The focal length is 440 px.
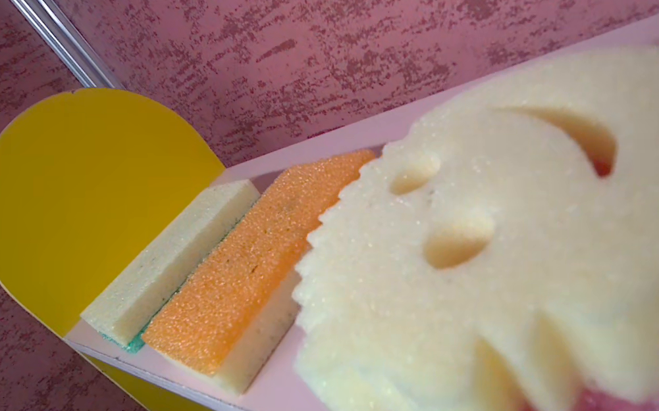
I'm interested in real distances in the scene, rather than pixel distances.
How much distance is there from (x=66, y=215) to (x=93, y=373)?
374 mm

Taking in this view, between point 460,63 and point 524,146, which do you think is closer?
point 524,146

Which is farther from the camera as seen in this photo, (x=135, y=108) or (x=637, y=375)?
(x=135, y=108)

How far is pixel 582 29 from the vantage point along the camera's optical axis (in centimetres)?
25.4

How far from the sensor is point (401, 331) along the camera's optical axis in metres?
0.081

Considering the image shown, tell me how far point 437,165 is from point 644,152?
4.7 centimetres

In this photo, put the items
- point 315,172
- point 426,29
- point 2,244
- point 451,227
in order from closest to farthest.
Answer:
point 451,227 < point 315,172 < point 426,29 < point 2,244

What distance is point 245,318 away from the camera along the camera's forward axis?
0.163 meters

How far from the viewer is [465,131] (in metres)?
0.113

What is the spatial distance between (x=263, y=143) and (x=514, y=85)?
0.441 meters

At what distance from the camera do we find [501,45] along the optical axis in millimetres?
288

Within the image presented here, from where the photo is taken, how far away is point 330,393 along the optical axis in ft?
0.310

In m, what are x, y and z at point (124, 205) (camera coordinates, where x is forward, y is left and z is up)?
(0.393, 0.177, -0.001)

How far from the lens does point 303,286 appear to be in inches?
4.57

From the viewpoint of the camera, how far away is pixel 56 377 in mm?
612

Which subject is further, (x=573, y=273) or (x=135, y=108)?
(x=135, y=108)

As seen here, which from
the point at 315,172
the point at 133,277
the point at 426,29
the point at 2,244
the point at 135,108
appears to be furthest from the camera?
the point at 135,108

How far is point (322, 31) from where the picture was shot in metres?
0.369

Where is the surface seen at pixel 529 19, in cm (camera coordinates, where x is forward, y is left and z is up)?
(26.8, -12.2, 10.5)

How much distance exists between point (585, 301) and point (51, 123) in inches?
15.85

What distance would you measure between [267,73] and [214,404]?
1.089ft

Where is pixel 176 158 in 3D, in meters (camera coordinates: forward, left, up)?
(0.429, 0.144, 0.041)

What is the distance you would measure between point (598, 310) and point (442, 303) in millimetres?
25
